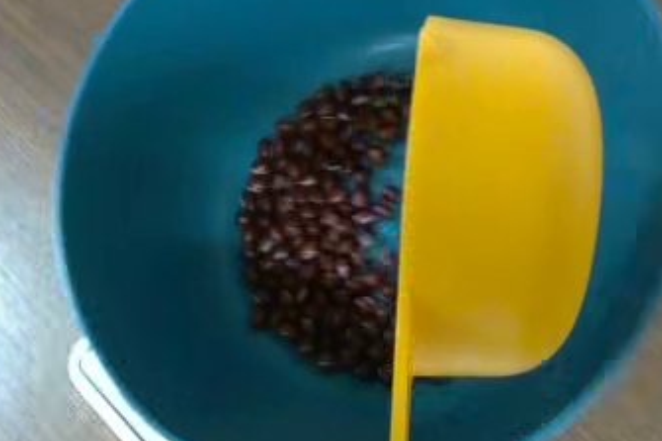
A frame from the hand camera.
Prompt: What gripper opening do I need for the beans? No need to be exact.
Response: I'd say 53 mm.

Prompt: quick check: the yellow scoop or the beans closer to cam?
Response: I'd say the yellow scoop.

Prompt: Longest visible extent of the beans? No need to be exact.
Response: I'd put the beans at 101 mm.

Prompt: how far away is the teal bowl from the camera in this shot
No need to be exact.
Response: Looks like 197 mm.

